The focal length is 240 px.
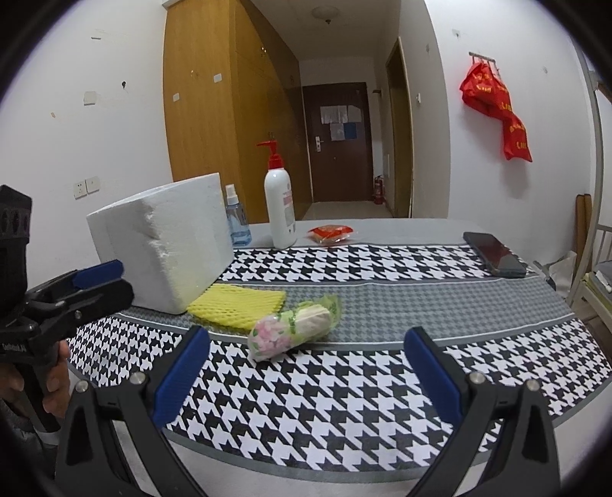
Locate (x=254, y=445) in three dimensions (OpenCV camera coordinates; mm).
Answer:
(-37, 134, 128)

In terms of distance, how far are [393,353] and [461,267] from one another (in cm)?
21.4

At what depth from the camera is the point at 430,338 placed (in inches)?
3.59

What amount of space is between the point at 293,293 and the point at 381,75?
3447 millimetres

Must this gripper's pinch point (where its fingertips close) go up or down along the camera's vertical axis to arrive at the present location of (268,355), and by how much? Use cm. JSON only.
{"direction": "down", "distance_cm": 4.8}

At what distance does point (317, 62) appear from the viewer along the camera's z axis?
9.242 ft

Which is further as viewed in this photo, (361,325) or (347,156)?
(347,156)

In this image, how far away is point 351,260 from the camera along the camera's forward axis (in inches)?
14.54

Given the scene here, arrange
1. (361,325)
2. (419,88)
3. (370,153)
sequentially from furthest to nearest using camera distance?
(370,153) → (419,88) → (361,325)

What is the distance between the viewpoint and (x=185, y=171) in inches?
56.66

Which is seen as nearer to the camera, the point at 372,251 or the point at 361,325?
the point at 361,325

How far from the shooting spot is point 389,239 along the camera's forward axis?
1.400 feet

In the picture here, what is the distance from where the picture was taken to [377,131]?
3.233 meters

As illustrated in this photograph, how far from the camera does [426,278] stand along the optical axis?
11.79 inches

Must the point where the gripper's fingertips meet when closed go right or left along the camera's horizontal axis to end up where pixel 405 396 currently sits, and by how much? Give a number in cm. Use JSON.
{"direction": "right", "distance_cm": 7.8}

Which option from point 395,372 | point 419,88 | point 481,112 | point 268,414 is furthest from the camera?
point 419,88

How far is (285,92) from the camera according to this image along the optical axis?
2272 mm

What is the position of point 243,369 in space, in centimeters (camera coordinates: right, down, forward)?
(-5.9, 10.2, 19.7)

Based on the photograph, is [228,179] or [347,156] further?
[347,156]

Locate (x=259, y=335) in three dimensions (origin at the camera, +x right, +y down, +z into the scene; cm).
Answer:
(-4.0, 6.5, 19.2)

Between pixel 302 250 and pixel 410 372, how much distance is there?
291 millimetres

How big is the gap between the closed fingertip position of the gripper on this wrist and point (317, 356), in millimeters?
94

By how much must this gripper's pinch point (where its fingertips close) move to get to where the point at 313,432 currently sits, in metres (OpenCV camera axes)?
(0.004, 0.089, 0.007)

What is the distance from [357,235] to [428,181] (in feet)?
4.513

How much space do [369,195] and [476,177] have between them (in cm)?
277.6

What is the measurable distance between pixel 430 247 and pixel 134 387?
43.9 centimetres

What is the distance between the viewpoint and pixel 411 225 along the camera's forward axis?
0.485m
